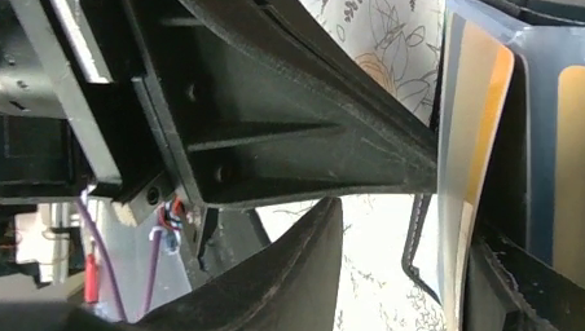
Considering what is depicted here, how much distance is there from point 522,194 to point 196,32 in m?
0.105

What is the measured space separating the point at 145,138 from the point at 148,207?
2.1 cm

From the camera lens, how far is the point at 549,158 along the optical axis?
4.23 inches

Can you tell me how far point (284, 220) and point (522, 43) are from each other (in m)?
0.205

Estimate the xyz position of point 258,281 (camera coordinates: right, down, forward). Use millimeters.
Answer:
(-5, 18, 91)

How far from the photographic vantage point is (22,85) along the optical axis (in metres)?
0.192

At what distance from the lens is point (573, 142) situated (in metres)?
0.102

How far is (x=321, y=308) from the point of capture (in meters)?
0.110

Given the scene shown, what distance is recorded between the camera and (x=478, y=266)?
95mm

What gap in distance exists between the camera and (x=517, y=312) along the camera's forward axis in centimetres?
7.1

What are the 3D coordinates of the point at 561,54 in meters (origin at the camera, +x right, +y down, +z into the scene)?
(0.051, -0.021, 0.099)

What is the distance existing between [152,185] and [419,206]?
8.8 centimetres

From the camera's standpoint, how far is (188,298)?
8.6cm

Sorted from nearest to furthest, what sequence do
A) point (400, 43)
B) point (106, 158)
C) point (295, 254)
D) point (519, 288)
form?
point (519, 288) → point (295, 254) → point (106, 158) → point (400, 43)

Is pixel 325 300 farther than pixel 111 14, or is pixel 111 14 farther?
pixel 111 14

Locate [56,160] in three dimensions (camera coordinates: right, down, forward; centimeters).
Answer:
(-14.9, -0.4, 39.3)

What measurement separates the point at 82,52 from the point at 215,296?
10.1cm

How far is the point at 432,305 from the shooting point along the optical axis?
19.0cm

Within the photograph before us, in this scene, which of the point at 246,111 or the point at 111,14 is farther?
the point at 246,111

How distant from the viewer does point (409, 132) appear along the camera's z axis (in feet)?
0.537

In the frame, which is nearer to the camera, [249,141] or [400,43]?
[249,141]

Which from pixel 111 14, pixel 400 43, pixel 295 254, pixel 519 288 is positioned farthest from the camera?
pixel 400 43

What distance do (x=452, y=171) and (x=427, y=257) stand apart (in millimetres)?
61
